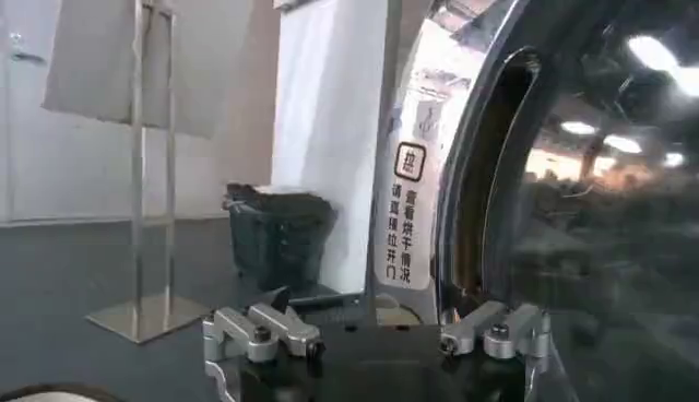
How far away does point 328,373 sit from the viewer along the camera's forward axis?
13.2 cm

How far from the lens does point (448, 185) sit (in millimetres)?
220

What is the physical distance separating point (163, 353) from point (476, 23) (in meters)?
1.209

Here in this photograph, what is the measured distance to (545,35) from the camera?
0.652ft

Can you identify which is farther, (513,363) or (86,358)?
(86,358)

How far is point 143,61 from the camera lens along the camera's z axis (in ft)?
3.814

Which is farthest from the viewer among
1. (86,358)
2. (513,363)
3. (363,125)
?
(363,125)

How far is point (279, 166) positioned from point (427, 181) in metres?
1.752

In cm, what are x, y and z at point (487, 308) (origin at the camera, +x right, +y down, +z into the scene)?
(6.1, 4.6, 16.5)

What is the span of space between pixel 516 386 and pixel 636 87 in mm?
174

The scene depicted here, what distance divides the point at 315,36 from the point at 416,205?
164.4 centimetres

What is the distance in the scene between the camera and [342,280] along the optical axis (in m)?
1.546

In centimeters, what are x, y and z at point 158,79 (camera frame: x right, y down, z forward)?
(-65.8, -43.4, 121.2)

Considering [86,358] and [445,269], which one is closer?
[445,269]

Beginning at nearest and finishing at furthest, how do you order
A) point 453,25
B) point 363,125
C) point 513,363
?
1. point 513,363
2. point 453,25
3. point 363,125

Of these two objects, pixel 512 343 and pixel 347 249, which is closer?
pixel 512 343

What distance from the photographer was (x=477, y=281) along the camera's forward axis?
239 millimetres

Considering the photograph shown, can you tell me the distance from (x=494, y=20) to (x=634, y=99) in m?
0.088

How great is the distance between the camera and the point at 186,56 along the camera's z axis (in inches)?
49.45

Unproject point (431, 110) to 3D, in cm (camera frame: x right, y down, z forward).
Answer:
(4.8, -6.0, 22.4)

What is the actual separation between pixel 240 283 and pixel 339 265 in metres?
0.505

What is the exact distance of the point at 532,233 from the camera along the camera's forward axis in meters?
0.232

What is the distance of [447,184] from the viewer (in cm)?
22.0
